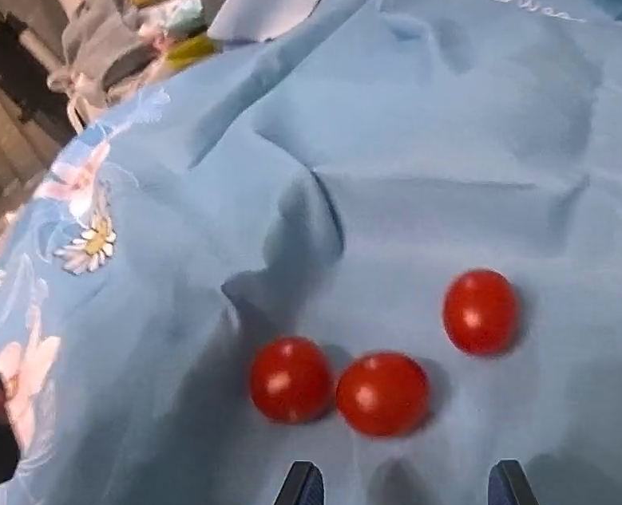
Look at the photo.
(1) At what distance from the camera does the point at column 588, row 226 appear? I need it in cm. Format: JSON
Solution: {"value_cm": 15.6}
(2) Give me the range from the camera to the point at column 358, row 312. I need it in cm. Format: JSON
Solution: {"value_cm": 18.7}
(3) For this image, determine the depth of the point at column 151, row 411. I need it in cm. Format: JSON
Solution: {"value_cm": 15.4}
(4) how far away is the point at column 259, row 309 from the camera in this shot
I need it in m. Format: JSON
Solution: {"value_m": 0.180}
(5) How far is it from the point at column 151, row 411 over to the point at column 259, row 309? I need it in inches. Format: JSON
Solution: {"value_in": 2.1}
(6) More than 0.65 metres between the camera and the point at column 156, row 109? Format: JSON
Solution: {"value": false}
